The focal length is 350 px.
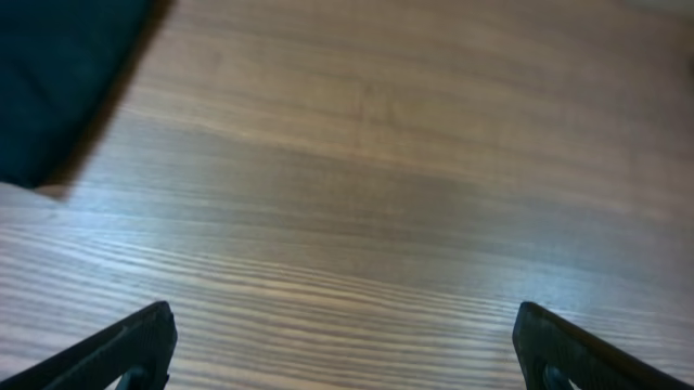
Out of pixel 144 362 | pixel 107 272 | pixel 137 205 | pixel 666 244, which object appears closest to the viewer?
pixel 144 362

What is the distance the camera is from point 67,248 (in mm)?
288

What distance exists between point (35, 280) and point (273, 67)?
29.0 cm

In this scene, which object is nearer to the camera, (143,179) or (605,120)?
(143,179)

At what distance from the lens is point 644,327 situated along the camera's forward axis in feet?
1.25

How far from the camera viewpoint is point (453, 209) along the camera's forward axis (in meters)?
0.38

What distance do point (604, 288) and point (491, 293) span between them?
5.65 inches

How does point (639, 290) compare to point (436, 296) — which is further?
point (639, 290)

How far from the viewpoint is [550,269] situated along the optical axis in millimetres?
381

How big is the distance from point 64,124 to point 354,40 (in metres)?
0.31

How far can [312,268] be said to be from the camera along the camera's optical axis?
32.6 centimetres

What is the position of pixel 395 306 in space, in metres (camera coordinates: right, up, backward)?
(0.044, -0.104, -0.331)

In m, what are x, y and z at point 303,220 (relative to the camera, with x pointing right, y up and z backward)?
(-0.043, -0.024, -0.339)

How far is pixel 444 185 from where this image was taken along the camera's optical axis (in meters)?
0.39

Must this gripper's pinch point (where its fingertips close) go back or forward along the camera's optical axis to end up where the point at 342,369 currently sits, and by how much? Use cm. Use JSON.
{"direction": "forward", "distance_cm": 20.7}

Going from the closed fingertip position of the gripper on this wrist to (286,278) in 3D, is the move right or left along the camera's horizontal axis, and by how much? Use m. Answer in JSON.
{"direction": "left", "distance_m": 0.054}

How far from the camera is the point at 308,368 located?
297 mm

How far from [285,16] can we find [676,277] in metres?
0.56

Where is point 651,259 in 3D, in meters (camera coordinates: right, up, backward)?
(0.363, -0.076, -0.417)

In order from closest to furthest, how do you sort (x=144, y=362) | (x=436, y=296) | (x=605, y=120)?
(x=144, y=362)
(x=436, y=296)
(x=605, y=120)

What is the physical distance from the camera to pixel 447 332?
33.3cm

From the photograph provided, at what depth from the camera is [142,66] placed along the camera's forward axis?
35.7cm

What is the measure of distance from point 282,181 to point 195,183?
80mm

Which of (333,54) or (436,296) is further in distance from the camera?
(333,54)

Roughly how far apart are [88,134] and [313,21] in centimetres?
27.3

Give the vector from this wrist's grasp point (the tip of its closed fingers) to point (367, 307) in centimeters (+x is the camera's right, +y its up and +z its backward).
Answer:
(1.8, -6.9, -23.0)

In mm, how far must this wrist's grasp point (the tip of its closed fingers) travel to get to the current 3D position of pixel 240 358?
235
